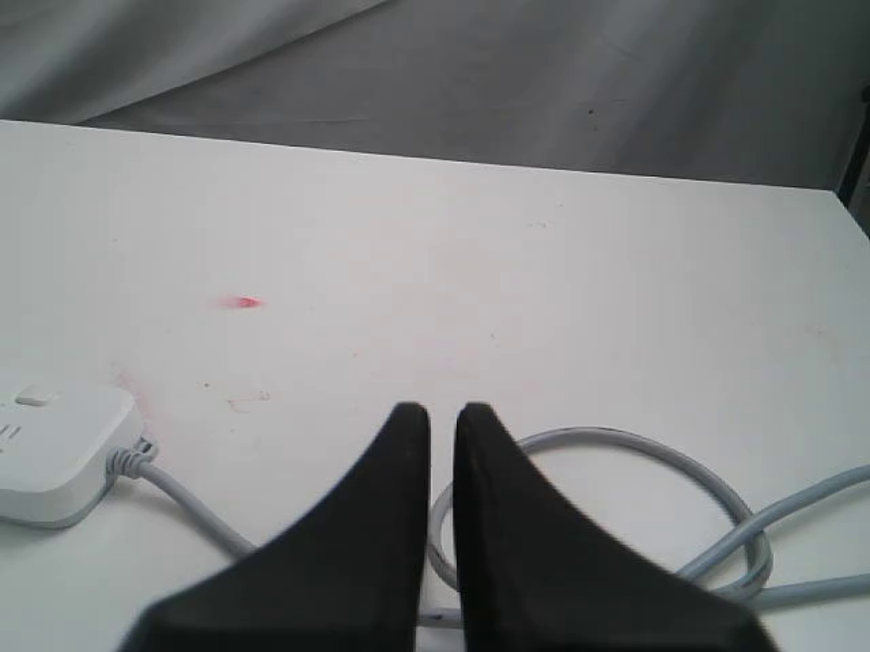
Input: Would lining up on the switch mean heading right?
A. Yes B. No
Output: B. No
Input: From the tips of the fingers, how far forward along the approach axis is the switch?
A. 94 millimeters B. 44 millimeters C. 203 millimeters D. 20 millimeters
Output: C. 203 millimeters
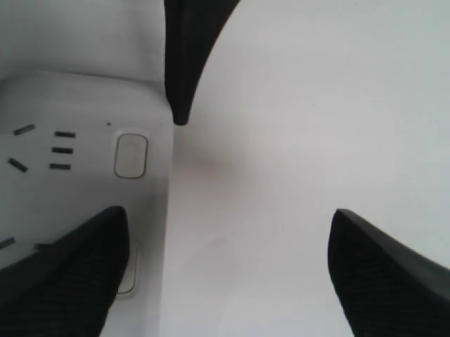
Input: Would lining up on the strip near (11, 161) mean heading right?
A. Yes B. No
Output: B. No
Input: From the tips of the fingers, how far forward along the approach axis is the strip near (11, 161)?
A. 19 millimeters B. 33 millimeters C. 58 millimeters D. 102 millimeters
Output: A. 19 millimeters
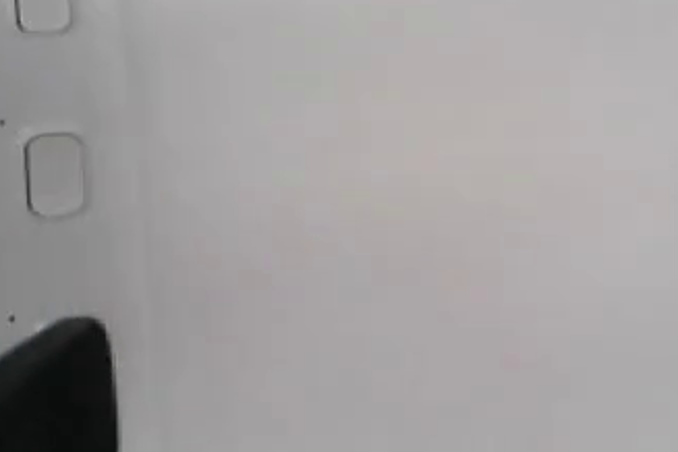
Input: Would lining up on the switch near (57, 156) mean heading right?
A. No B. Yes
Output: A. No
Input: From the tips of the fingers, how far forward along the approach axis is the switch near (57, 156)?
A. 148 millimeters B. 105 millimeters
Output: B. 105 millimeters
